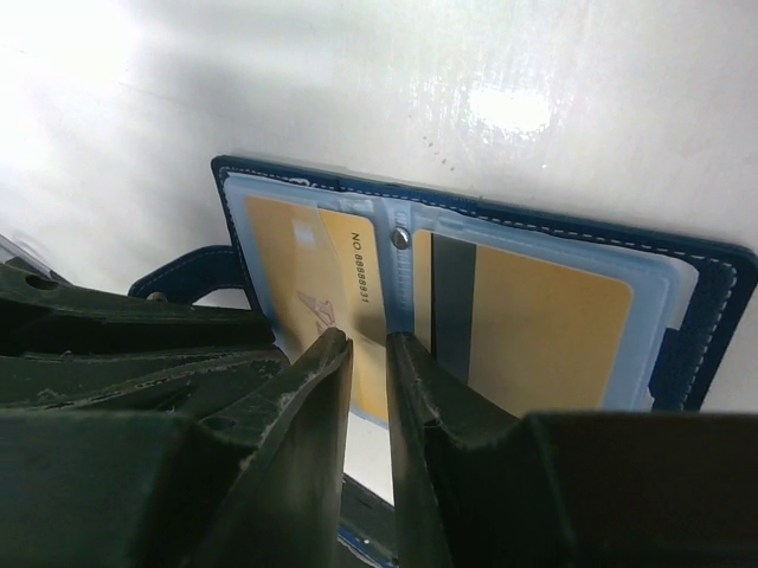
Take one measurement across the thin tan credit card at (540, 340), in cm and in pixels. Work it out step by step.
Actual size ≈ 5.4 cm
Endpoints: (415, 308), (614, 360)
Size in the image = √((614 − 415)² + (360 − 308)²) = 206 px
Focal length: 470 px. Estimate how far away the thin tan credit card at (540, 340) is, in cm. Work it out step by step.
Distance = focal length × actual size ÷ size in the image = 470 × 5.4 ÷ 206 = 12.3 cm
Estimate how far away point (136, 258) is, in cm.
24.9
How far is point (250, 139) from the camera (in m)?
0.153
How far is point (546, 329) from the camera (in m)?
0.116
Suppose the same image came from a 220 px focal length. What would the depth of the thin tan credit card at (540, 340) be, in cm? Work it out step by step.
Distance = focal length × actual size ÷ size in the image = 220 × 5.4 ÷ 206 = 5.8 cm
